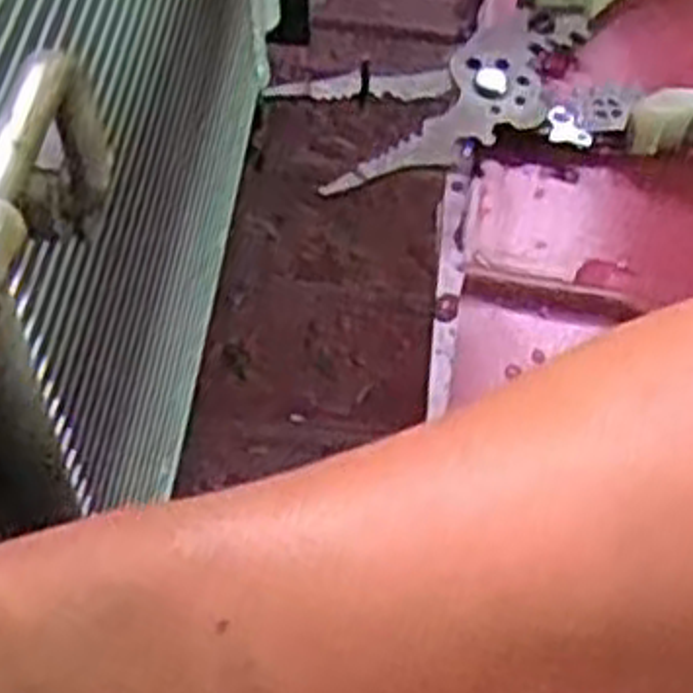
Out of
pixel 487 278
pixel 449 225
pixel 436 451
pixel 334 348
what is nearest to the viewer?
pixel 436 451

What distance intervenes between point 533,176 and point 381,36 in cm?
51.9

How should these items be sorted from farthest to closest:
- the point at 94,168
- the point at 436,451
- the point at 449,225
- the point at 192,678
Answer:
1. the point at 449,225
2. the point at 94,168
3. the point at 436,451
4. the point at 192,678

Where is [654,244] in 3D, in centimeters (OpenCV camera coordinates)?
(9.1, -3.0, 37.5)

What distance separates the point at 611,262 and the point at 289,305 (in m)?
0.40

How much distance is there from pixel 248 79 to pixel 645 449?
554 mm

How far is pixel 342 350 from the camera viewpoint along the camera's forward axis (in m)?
0.73

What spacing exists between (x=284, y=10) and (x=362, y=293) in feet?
0.59

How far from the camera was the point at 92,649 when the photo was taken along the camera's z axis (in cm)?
22.5

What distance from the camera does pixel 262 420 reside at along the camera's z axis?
0.71 metres

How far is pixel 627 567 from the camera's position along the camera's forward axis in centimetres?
23.1

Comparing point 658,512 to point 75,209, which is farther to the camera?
point 75,209

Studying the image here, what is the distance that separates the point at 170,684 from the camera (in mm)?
225

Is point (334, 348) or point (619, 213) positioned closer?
point (619, 213)

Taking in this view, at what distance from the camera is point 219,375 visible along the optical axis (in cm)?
71.8

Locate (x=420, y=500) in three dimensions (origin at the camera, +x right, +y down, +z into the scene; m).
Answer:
(0.014, 0.029, 0.242)

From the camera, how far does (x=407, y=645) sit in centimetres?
22.9

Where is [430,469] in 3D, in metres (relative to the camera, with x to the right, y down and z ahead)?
(0.016, 0.024, 0.249)

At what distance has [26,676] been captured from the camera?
221mm

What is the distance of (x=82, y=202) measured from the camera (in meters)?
0.32

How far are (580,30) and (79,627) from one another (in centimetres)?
27.3

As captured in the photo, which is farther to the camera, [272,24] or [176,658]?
[272,24]

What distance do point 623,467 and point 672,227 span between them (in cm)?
16.3
